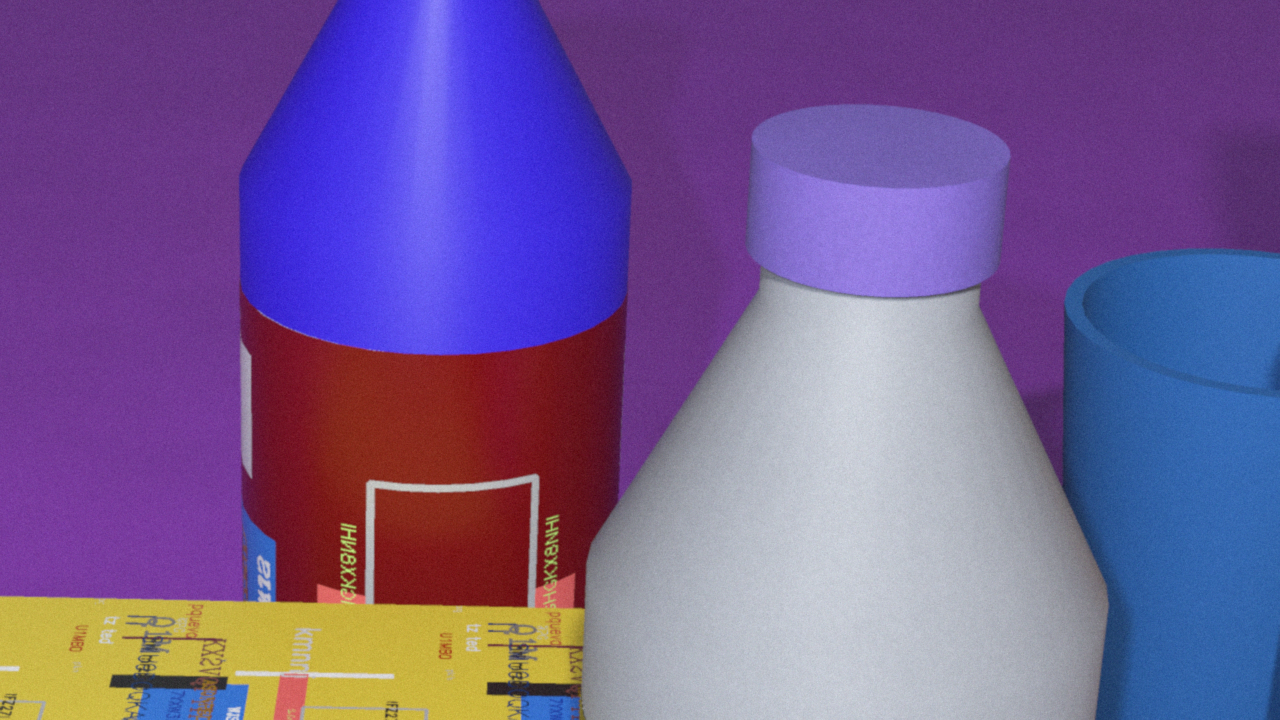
Question: How much distance separates the camera from the point at (531, 219) in millimeters? Roughly is fine.
Answer: About 467 mm.

Question: More than 740 mm between the camera and the point at (435, 633)?
Answer: No.

Question: Q: distance between the point at (531, 219) and the point at (435, 633) in millimeters? Roughly is fine.
Answer: About 67 mm.

Question: 1000 mm — is the point at (392, 366) closer than that to the camera?
Answer: Yes.

Question: Nearer to camera: the point at (805, 591), or the point at (519, 231)?
Answer: The point at (805, 591).

Question: The point at (623, 132) is it farther from camera than the point at (575, 328)?
Answer: Yes.

